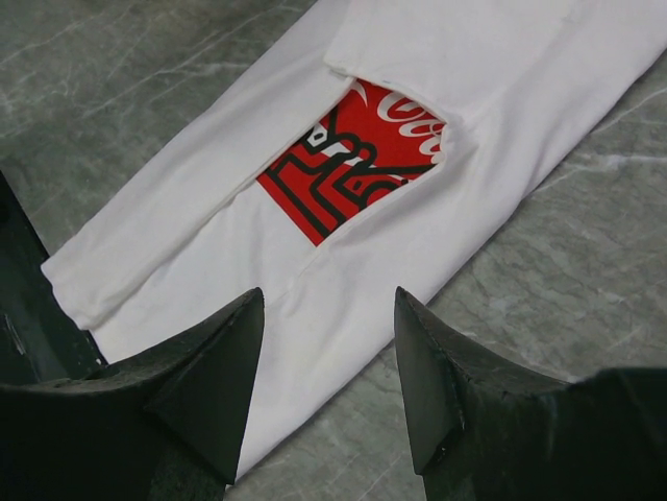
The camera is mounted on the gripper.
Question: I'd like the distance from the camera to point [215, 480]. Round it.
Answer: 0.09 metres

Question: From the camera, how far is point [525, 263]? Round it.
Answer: 0.31 metres

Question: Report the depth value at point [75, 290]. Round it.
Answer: 0.39 metres

